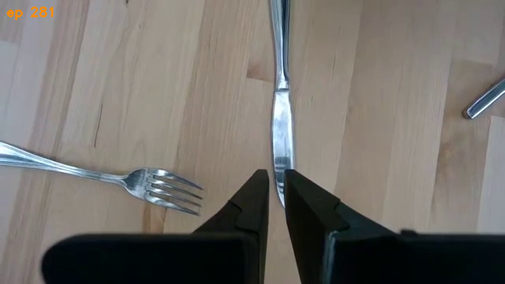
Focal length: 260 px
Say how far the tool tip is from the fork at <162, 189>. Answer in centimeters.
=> Distance from the claw tips to the fork at <162, 189> is estimated at 13.4 centimeters.
